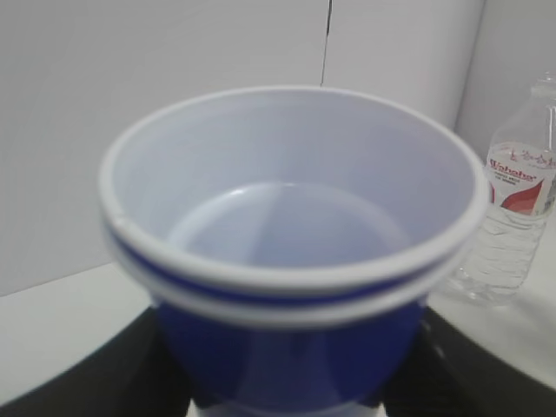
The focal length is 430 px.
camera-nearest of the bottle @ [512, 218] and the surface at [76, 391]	The surface at [76, 391]
